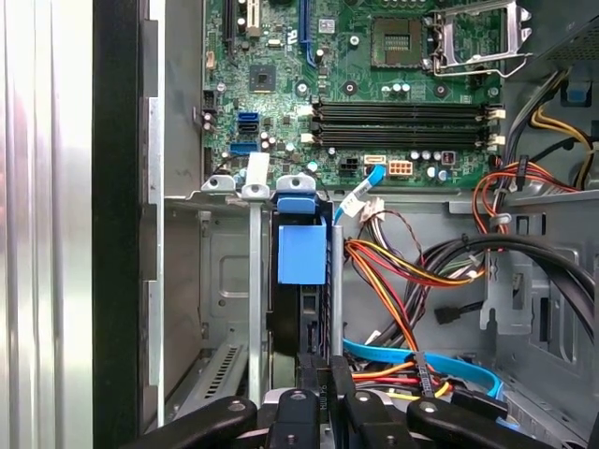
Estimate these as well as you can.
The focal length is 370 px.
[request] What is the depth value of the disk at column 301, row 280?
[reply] about 164 millimetres
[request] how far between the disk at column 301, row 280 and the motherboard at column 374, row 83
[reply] about 207 millimetres
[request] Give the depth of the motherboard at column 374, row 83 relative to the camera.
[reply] about 302 millimetres
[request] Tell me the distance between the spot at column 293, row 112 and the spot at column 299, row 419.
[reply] about 250 millimetres
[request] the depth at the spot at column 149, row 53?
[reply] about 151 millimetres
